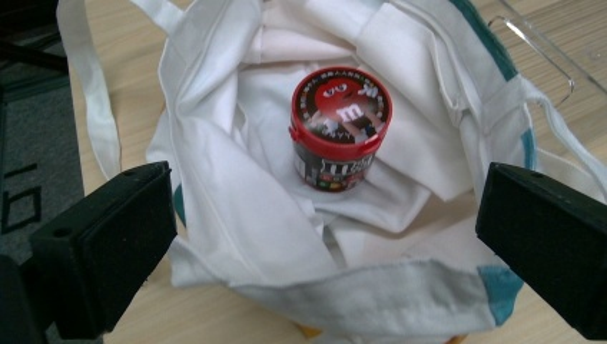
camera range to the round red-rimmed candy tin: 194 mm
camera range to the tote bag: 188 mm
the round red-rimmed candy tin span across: 57 mm
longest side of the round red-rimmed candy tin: 88 mm
